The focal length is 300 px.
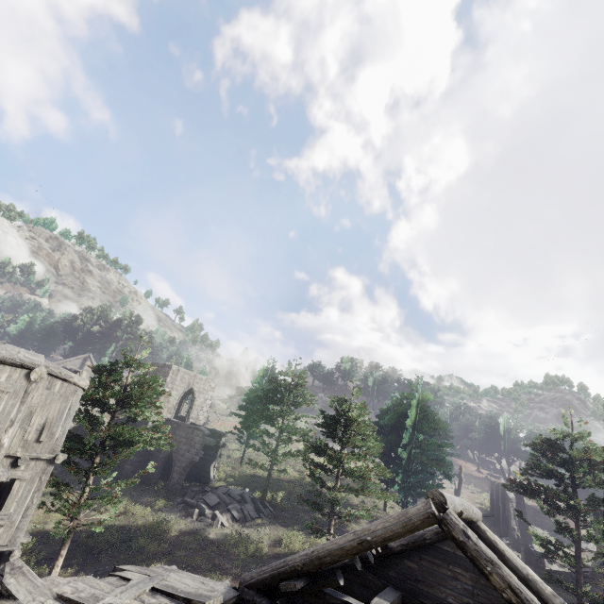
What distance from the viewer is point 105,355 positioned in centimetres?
5628

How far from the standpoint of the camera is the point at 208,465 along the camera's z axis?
86.9ft

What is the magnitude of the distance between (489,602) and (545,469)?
12785mm

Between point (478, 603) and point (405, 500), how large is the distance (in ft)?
51.9

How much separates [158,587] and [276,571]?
2.62 metres

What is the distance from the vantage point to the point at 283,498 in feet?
82.9

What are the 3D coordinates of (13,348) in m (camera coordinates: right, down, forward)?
(-8.27, 1.34, 8.66)

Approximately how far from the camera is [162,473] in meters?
27.3

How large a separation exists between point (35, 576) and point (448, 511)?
342 inches

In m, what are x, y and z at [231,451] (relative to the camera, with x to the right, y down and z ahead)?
(-8.73, 18.57, 37.50)

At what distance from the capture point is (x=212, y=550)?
1612cm

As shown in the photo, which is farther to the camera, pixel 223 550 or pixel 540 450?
pixel 540 450

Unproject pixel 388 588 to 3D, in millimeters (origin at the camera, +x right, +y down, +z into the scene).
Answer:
(2638, 8751, 9227)

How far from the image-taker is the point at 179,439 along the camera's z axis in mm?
25250

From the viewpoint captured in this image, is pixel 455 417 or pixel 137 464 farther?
pixel 455 417

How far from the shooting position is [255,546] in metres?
16.5

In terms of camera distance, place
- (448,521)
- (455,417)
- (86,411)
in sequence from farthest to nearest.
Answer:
(455,417)
(86,411)
(448,521)

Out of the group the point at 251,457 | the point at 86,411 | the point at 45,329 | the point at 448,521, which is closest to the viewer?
the point at 448,521

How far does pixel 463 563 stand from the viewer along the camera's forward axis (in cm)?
912

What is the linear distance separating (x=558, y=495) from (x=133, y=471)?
30241 mm

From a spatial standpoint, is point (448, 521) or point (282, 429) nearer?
point (448, 521)

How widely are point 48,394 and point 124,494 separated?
15861 mm

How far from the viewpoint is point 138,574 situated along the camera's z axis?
755 cm
